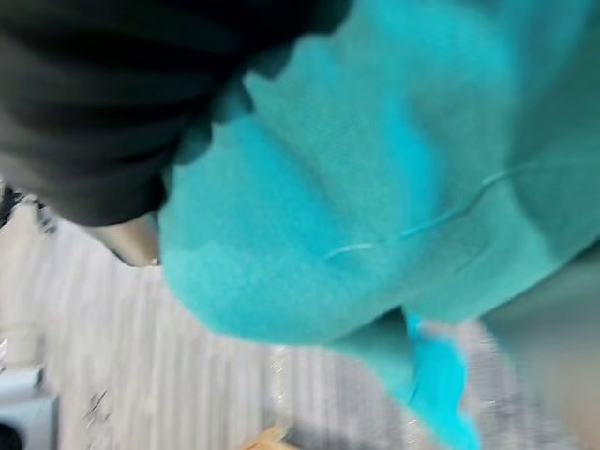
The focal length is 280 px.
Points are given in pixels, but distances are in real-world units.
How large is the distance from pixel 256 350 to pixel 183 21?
3.195 ft

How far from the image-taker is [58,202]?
89 millimetres

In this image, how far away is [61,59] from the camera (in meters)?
0.053

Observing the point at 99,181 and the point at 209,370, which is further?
the point at 209,370

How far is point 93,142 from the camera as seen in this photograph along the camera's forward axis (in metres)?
0.069

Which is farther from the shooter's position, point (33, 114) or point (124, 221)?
point (124, 221)

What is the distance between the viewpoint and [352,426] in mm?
755

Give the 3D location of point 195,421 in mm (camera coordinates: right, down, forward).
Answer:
(-356, 682, 1039)

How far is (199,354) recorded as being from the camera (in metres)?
1.059

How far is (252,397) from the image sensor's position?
92.9 cm

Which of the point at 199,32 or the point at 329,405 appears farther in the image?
the point at 329,405

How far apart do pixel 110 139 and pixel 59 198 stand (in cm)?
3.4

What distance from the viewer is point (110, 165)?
7.6cm

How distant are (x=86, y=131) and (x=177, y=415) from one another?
1310mm

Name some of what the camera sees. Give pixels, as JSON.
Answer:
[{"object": "teal cloth", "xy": [375, 187]}]

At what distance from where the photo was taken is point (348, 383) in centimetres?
75.1

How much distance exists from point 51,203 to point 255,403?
999mm

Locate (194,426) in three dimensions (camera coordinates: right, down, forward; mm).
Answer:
(-360, 699, 1039)
